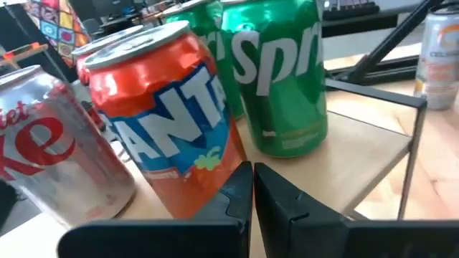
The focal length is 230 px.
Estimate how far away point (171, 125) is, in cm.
11.5
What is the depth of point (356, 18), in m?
0.696
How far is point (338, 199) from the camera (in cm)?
15.0
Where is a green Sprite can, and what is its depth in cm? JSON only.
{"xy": [271, 28], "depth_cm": 12.8}
